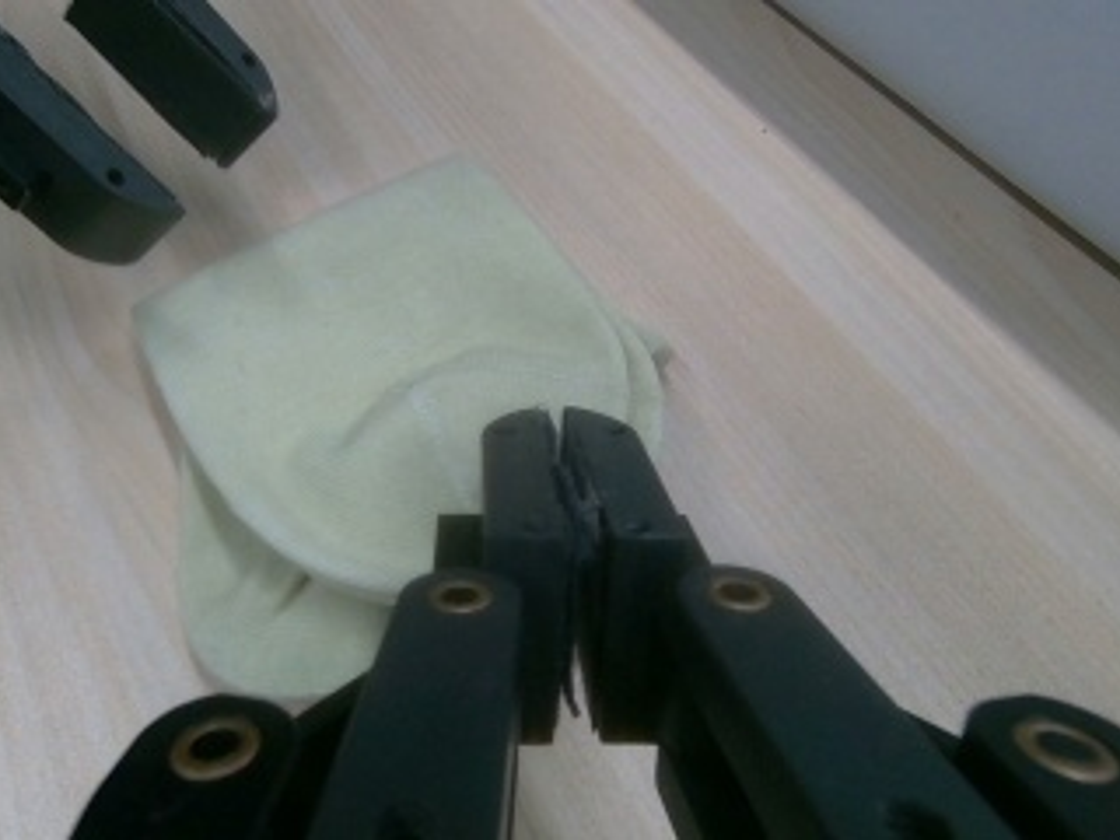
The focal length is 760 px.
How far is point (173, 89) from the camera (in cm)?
15.3
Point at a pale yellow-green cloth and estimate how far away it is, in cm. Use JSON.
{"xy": [404, 323], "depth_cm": 14.3}
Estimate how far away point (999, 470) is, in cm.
14.6
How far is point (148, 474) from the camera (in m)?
0.150
